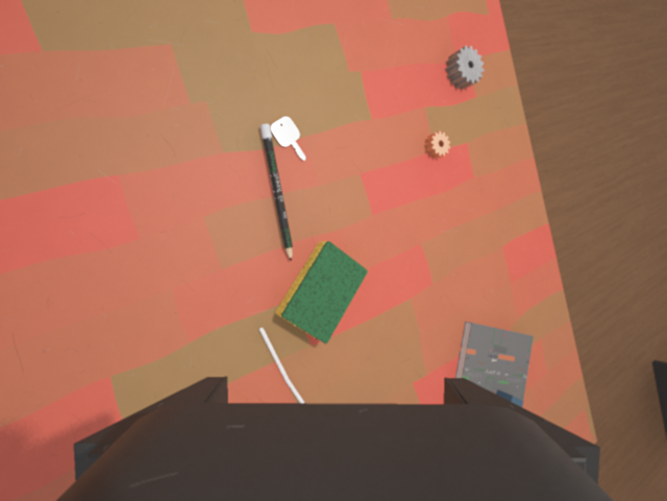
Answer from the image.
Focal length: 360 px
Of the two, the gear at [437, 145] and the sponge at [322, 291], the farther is the gear.
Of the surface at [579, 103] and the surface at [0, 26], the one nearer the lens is the surface at [0, 26].
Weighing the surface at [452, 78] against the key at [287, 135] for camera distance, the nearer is the key at [287, 135].
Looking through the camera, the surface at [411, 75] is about 482 mm away.
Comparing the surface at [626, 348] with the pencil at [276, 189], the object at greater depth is the surface at [626, 348].
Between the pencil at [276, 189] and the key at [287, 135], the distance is 64 mm.
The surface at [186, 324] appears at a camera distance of 360 mm.
